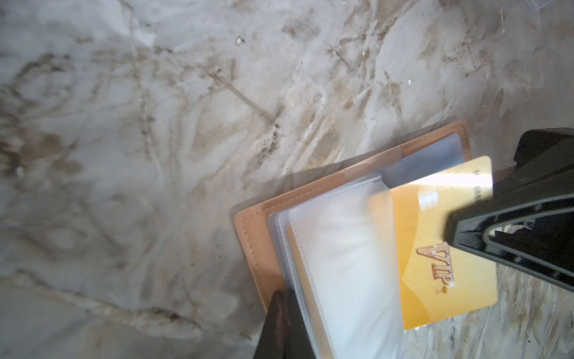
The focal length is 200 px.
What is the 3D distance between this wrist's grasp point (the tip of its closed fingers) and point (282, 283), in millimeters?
8

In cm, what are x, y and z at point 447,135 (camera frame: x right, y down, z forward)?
(10.9, -3.2, 13.3)

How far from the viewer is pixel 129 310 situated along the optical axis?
77mm

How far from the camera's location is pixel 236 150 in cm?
8.9

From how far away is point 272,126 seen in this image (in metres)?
0.094

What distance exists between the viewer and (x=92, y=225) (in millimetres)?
73

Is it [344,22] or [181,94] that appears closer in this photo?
[181,94]

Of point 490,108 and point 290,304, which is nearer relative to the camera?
point 290,304

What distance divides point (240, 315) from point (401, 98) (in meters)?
0.141

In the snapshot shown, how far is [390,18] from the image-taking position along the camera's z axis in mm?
115

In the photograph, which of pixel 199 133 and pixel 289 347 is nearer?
pixel 289 347

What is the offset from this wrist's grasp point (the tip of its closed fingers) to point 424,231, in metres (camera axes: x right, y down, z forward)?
(0.071, -0.030, 0.006)

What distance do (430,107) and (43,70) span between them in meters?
0.185

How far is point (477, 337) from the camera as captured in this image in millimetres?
155

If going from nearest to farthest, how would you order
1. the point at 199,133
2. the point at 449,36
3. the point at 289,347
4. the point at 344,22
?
the point at 289,347, the point at 199,133, the point at 344,22, the point at 449,36

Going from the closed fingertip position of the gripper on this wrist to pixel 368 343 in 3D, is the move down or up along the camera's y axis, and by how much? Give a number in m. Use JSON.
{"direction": "down", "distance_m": 0.023}

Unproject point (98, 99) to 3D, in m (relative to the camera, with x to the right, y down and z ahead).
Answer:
(-0.066, -0.029, 0.072)

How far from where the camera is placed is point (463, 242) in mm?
99

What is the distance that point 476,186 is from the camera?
9.5 cm

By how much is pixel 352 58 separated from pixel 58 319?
16.2 centimetres

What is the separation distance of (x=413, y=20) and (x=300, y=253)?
145mm

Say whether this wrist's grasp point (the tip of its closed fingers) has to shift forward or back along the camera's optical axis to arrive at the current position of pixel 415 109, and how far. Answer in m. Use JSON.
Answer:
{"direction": "forward", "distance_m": 0.029}

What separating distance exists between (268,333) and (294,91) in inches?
3.72

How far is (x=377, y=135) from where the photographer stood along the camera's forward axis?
0.115 metres

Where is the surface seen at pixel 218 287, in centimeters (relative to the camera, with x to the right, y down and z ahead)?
(-2.8, 4.1, 8.8)

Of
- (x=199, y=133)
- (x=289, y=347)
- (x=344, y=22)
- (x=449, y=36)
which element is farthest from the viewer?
(x=449, y=36)

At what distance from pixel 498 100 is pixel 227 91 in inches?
7.90
